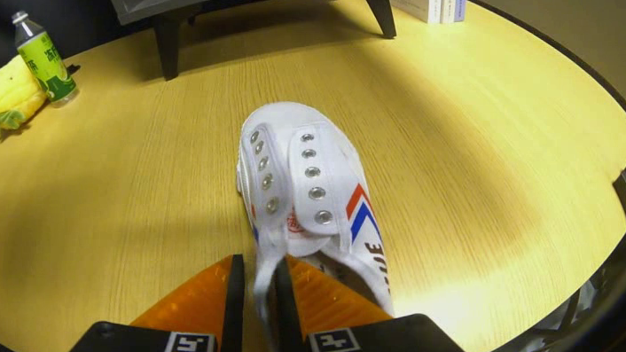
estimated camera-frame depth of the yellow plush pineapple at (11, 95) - 254mm
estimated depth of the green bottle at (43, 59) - 254mm
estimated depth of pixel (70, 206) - 214mm
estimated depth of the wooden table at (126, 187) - 231mm
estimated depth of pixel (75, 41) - 441mm
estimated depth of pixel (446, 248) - 195mm
